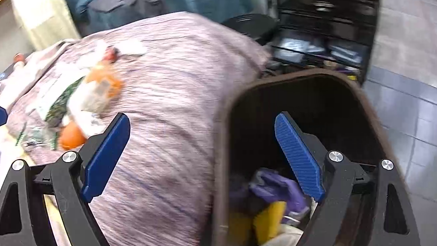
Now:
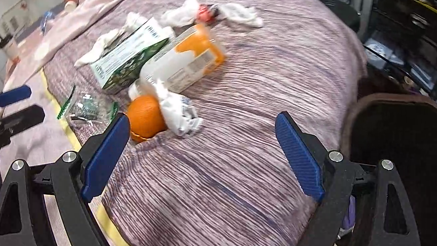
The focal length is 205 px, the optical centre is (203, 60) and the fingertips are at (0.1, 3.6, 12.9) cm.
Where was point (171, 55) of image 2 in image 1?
[82, 87]
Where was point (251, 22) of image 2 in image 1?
[138, 52]
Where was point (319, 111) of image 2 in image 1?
[178, 102]
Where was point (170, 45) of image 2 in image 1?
[82, 80]
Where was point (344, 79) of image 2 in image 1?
[210, 75]
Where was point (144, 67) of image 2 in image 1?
[69, 100]
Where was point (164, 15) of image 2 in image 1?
[81, 60]
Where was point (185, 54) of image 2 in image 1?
[90, 84]
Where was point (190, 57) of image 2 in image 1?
[93, 85]
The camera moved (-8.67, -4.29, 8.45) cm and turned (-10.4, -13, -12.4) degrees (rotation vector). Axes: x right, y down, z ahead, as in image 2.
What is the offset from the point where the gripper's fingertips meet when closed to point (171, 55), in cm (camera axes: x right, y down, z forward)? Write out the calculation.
Match in image 1: (82, 87)
Lens distortion: too large to triangulate
Depth ≈ 24.6 cm
Right of the camera = (x − centre x) × depth ÷ focal length = (171 − 203) × 24.6 ÷ 205 = -3.8 cm
Down from the camera = (y − centre y) × depth ÷ focal length = (55 − 60) × 24.6 ÷ 205 = -0.6 cm
Offset = (right, down, depth) − fingertips = (-3.8, -0.6, 24.6) − (0.1, 3.6, 12.9) = (-3.9, -4.2, 11.7) cm
Is that point where the fingertips would close? no
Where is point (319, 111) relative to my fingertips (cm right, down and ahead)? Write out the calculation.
Match in image 1: (178, 102)
Lens distortion: too large to triangulate
Depth ≈ 16.3 cm
Right of the camera ≈ 10.6 cm
Down from the camera ≈ 4.6 cm
Offset = (right, down, depth) − fingertips = (10.6, 4.6, 16.3) − (0.1, 3.6, 12.9) = (10.5, 1.0, 3.4) cm
Is that point where the fingertips would close? no
